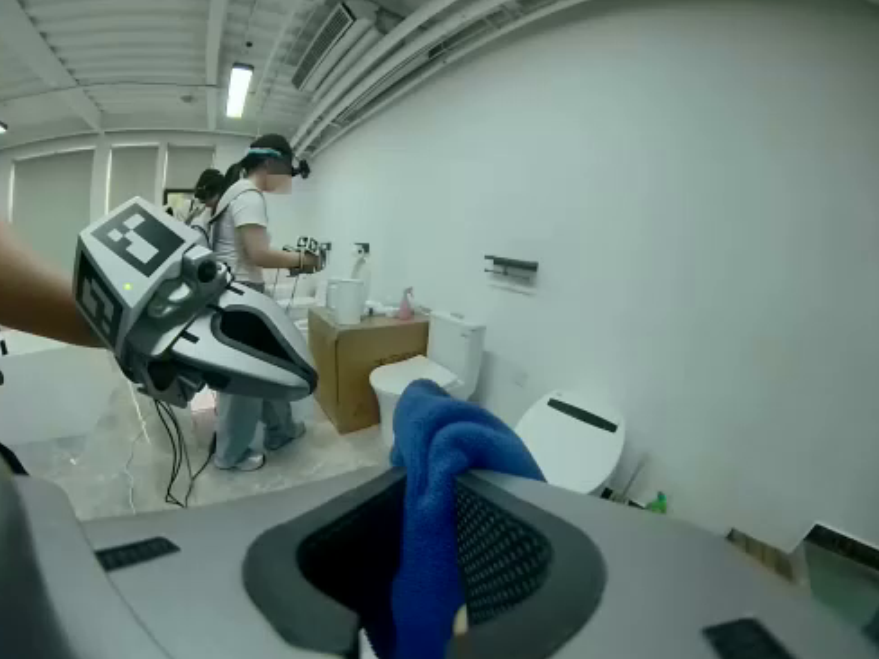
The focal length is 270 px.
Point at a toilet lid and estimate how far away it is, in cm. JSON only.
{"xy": [389, 380], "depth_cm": 140.6}
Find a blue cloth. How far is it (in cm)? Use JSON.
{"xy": [445, 438], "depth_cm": 10.0}
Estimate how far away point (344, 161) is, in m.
3.02
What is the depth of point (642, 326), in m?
1.03
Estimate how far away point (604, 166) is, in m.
1.03
